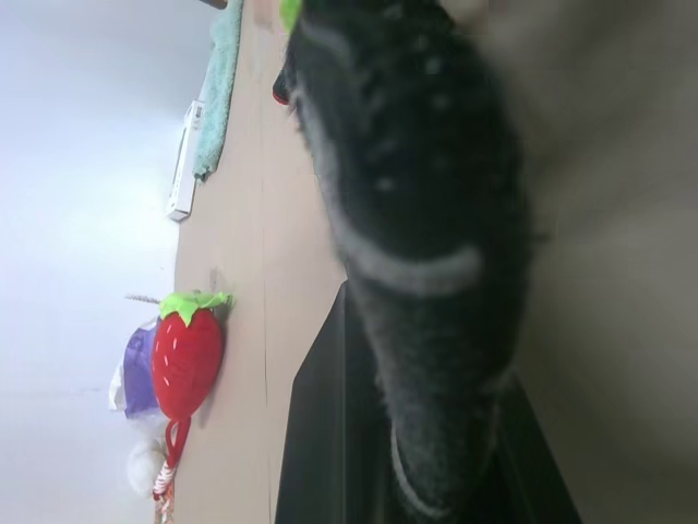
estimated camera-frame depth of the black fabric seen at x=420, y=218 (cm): 4.3
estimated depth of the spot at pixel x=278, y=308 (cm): 28.0
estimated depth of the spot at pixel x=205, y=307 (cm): 36.0
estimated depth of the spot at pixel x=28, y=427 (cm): 50.5
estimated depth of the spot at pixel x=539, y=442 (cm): 6.3
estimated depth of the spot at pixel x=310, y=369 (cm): 7.0
